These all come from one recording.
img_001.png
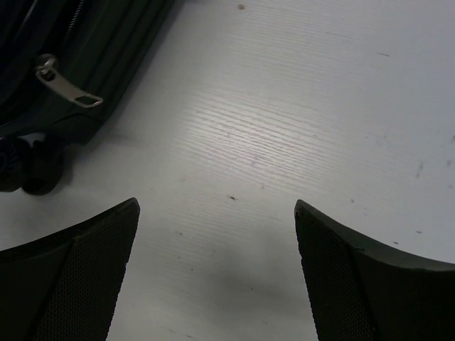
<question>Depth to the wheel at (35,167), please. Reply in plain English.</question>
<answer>About 25.3 cm.</answer>
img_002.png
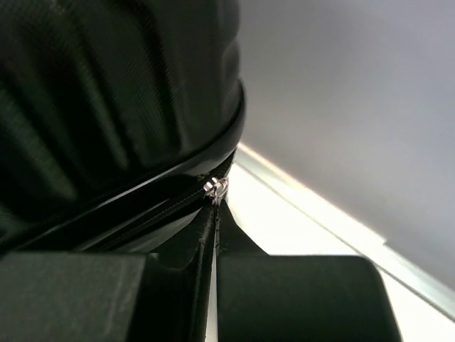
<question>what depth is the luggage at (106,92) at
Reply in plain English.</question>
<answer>8.3 cm or so.</answer>
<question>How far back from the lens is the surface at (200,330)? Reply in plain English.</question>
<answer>7.6 cm or so.</answer>
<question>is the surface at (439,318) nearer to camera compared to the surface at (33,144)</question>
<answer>No</answer>
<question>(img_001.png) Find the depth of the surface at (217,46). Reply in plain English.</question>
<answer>27.5 cm or so.</answer>
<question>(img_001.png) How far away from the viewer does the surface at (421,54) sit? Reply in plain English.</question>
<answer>About 25.0 cm.</answer>
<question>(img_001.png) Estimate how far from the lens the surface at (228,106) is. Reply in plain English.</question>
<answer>I'd say 26.9 cm.</answer>
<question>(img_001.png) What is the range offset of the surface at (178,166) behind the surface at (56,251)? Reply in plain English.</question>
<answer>About 19.2 cm further away.</answer>
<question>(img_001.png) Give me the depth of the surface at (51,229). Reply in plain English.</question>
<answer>Around 28.5 cm.</answer>
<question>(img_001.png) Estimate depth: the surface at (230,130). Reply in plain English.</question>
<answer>Maybe 26.8 cm.</answer>
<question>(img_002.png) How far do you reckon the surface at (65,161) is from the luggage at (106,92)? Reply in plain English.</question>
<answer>Approximately 2.6 cm.</answer>
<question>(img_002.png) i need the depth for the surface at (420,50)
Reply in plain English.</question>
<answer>Close to 15.7 cm.</answer>
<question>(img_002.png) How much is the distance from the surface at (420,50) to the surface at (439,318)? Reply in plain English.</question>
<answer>roughly 18.7 cm</answer>
